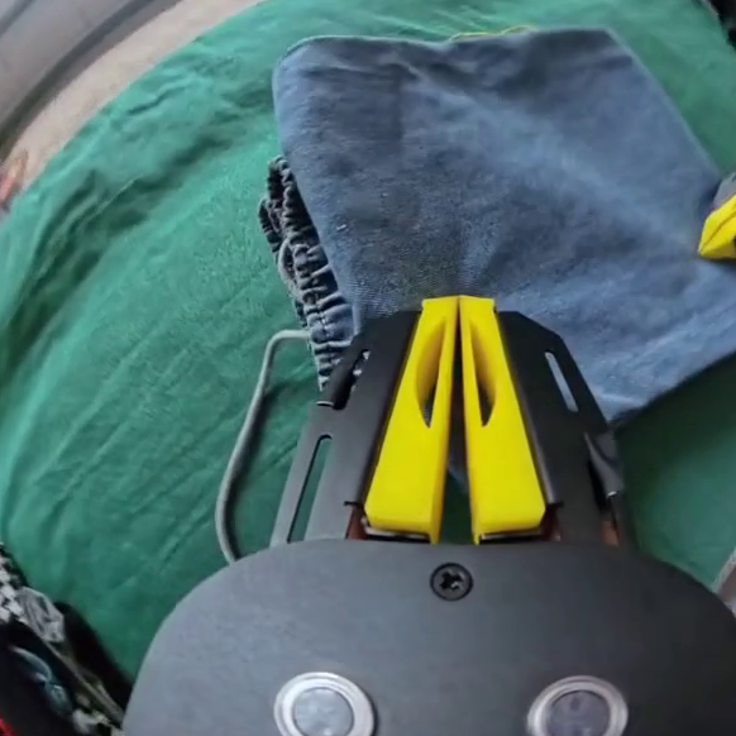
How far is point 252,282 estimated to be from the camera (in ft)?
0.94

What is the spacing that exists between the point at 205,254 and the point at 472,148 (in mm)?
242

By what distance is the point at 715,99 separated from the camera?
0.24 m

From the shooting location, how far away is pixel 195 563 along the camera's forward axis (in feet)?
0.90

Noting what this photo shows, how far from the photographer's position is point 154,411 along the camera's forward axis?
0.951 feet

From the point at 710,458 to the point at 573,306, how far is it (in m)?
0.21

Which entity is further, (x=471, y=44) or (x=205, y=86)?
(x=205, y=86)

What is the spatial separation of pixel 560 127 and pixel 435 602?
0.34 metres

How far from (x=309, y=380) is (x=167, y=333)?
0.456 ft

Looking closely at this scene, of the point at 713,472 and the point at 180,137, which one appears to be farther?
the point at 180,137

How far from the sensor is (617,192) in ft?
0.73

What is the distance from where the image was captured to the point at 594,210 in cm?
21.7

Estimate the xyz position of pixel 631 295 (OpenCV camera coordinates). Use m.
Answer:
(0.199, -0.051, 0.216)

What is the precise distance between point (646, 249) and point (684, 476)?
210 mm

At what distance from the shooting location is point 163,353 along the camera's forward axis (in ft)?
0.96

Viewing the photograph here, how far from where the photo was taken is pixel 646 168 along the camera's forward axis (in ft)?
0.74

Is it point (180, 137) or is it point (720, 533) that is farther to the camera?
point (180, 137)

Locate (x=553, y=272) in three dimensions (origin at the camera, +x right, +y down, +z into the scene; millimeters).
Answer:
(136, -69, 231)

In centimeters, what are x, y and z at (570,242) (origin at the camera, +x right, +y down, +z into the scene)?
(14.7, -9.1, 22.0)

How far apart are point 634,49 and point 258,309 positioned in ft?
1.92

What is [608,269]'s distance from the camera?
0.22 metres
